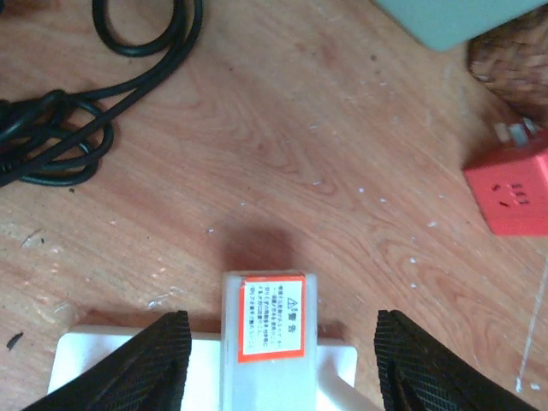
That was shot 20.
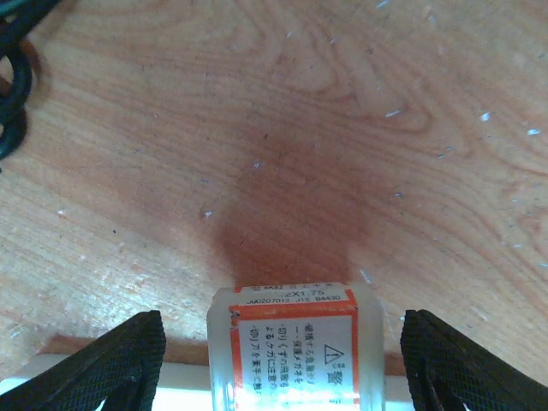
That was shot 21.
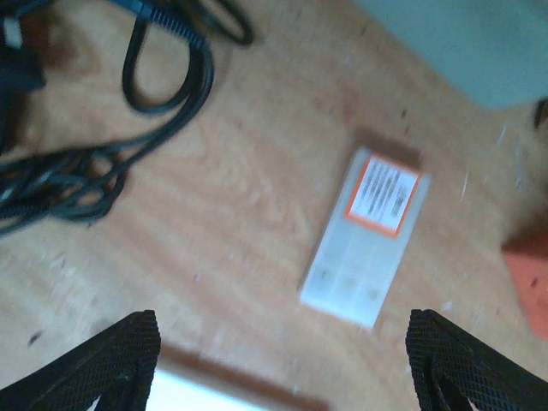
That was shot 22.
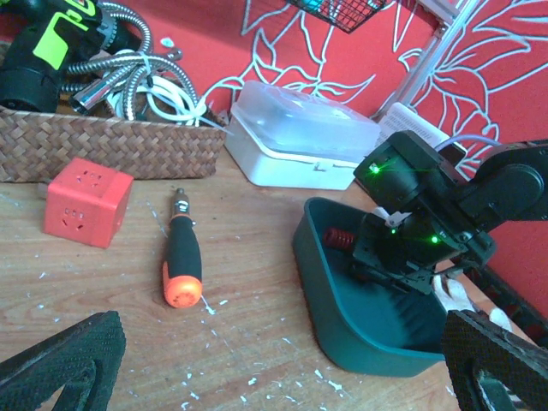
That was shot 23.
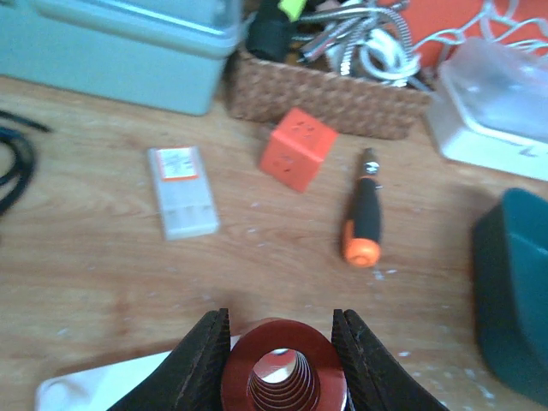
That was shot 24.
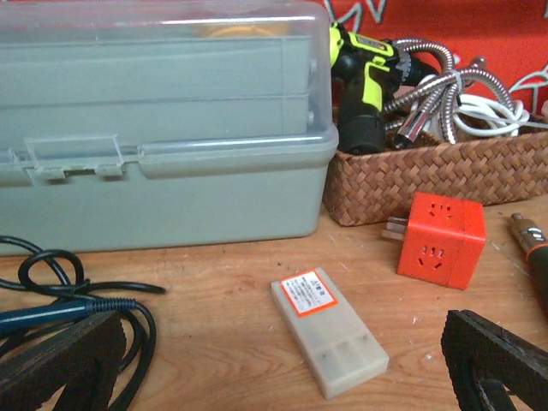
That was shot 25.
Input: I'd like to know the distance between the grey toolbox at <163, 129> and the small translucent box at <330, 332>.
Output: 20.3 cm.
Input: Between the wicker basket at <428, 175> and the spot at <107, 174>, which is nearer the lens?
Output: The spot at <107, 174>.
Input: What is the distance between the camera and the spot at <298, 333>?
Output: 23.8 cm.
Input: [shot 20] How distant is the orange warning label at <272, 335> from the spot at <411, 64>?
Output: 21.6 cm.
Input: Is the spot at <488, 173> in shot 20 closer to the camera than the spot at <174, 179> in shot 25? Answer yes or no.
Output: Yes.
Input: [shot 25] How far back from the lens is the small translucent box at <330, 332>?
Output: 23.7 cm.
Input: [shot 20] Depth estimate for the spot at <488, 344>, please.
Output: 25.5 cm.
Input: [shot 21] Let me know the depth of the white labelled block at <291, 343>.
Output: 8.9 cm.
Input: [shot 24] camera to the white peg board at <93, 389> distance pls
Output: 21.2 cm.
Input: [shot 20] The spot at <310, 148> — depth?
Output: 21.7 cm.
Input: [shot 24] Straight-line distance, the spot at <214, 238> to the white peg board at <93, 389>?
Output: 14.9 cm.
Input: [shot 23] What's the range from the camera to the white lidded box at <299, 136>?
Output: 53.8 cm.
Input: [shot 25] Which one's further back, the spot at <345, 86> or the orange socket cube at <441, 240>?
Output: The spot at <345, 86>.
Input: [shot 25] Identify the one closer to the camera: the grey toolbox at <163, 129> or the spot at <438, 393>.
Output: The spot at <438, 393>.
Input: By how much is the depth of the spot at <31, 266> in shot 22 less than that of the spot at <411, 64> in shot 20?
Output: 4.4 cm.
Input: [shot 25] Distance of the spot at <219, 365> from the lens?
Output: 23.7 cm.
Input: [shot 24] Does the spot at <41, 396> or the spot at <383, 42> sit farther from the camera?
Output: The spot at <383, 42>.
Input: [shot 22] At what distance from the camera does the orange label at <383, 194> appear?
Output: 19.6 cm.
